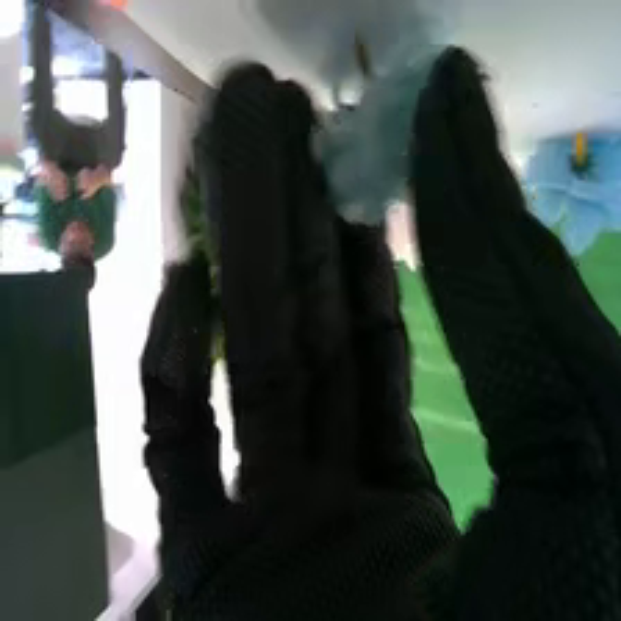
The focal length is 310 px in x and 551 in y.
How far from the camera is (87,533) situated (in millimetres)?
494

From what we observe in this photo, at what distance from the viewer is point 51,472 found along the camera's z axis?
44.6 cm

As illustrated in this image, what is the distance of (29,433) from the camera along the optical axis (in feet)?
1.377

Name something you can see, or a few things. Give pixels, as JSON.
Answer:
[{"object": "blue flower", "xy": [575, 181]}, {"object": "blurred teal flower", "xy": [364, 156]}]

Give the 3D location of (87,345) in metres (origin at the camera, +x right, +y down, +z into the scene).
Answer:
(-0.353, 0.032, 0.485)

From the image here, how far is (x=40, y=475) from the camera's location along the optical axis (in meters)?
0.434

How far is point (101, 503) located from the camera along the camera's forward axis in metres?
0.513

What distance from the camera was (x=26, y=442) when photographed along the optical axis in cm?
41.7

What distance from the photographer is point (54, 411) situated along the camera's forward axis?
0.445 m

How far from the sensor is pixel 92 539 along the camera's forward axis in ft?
1.648
